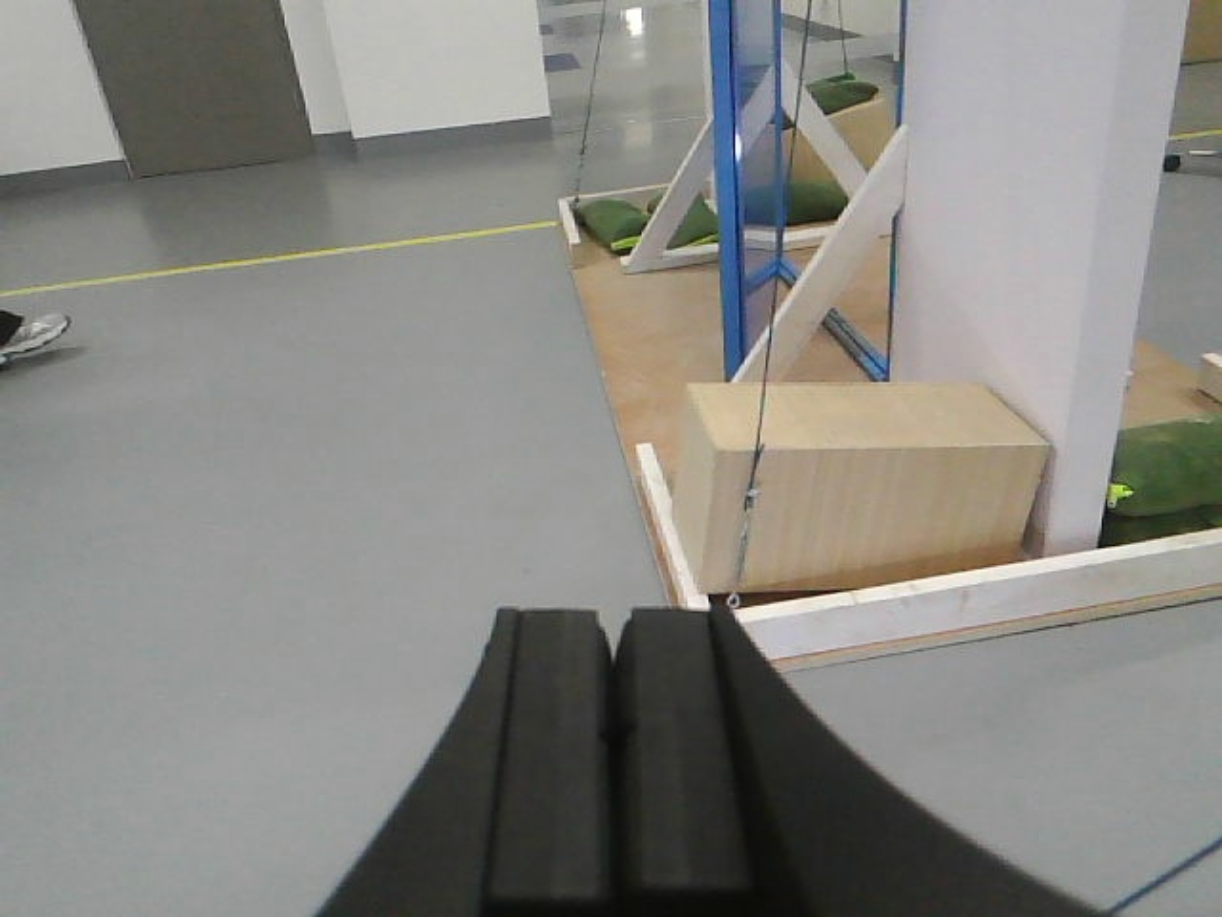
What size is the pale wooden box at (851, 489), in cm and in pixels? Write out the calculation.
Physical size ≈ 52.6 cm
Edges: (674, 489), (1035, 489)
Size in pixels = 1035 - 674 = 361 px
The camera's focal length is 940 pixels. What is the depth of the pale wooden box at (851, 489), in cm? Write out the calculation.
Distance from the camera = focal length × physical size / size in pixels = 940 × 52.6 / 361 = 137.0 cm
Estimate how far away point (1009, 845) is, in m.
1.082
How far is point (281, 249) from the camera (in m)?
3.526
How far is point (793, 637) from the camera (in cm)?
134.9
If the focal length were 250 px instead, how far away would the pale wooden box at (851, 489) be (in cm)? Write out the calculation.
Distance from the camera = focal length × physical size / size in pixels = 250 × 52.6 / 361 = 36.4 cm
